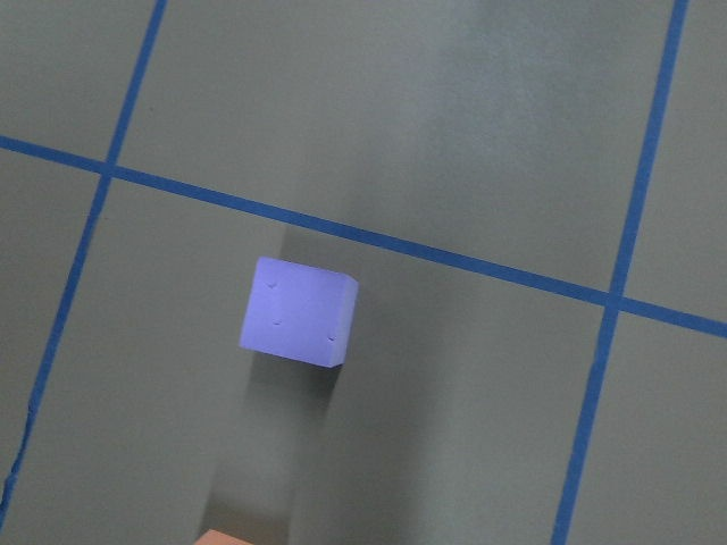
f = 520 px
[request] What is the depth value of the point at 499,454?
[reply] 37.1 centimetres
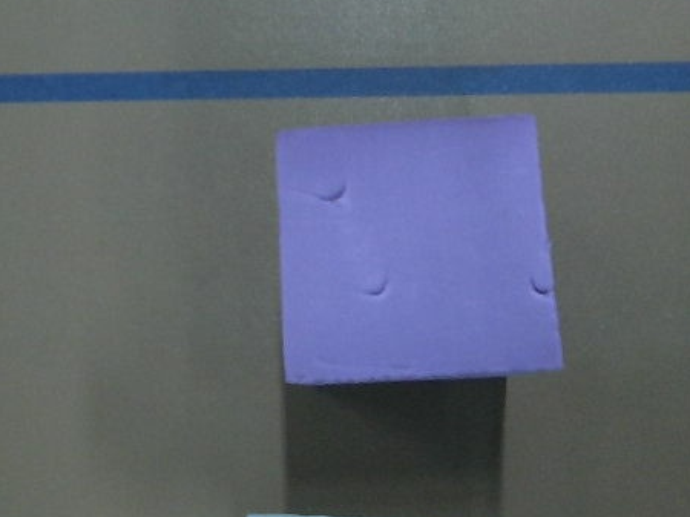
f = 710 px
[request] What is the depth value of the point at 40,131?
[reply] 23.2 centimetres
